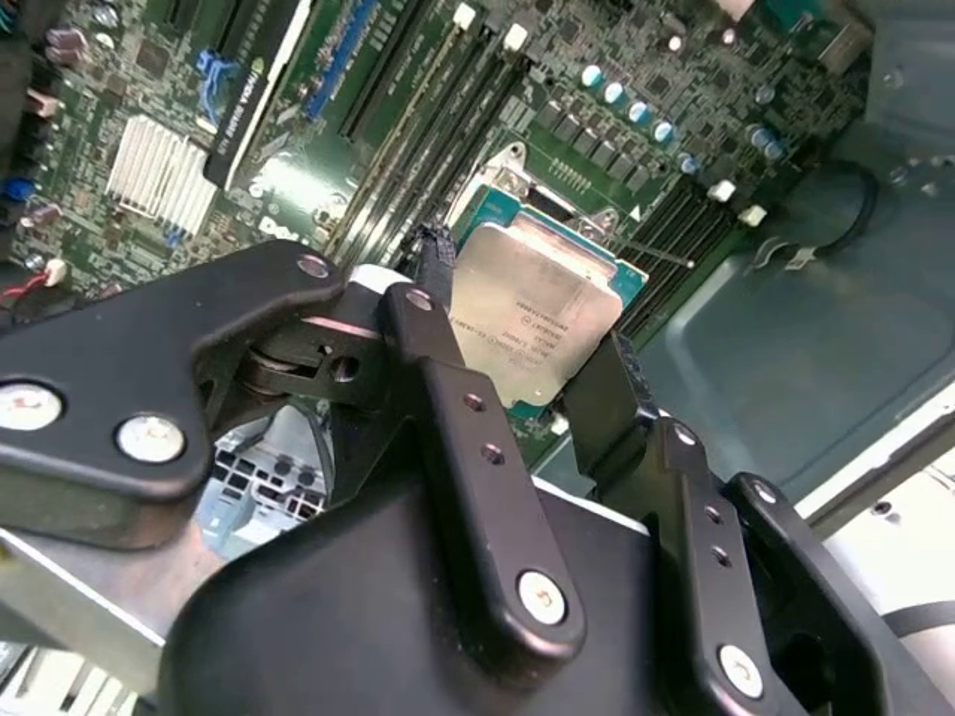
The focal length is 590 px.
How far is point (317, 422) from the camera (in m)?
0.33
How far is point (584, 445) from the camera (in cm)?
14.3
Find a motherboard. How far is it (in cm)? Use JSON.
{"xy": [360, 140], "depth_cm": 27.1}
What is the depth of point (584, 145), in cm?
26.6
